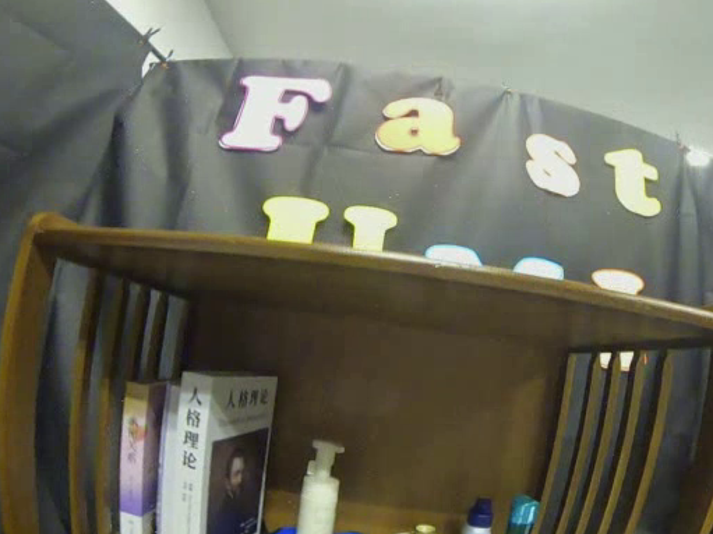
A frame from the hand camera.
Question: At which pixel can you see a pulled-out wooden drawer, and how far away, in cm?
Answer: Pulled-out wooden drawer not visible

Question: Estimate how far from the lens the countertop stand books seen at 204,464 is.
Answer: 36.9 centimeters

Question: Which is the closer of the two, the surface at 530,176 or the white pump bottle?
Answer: The white pump bottle

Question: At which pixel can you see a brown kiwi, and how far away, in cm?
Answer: Not found

